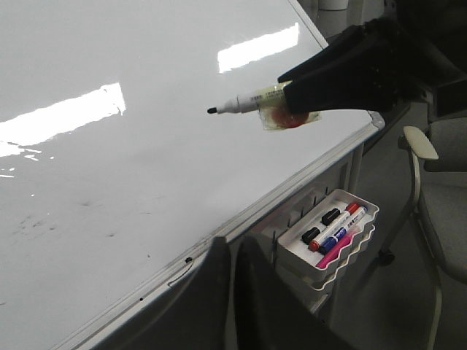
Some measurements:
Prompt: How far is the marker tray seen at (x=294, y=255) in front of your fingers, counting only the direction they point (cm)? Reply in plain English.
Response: 36.0 cm forward.

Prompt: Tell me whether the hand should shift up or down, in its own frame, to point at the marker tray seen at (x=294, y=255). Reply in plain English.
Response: It's down.

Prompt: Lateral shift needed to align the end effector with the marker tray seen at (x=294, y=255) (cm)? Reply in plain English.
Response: Probably 9.6 cm right.

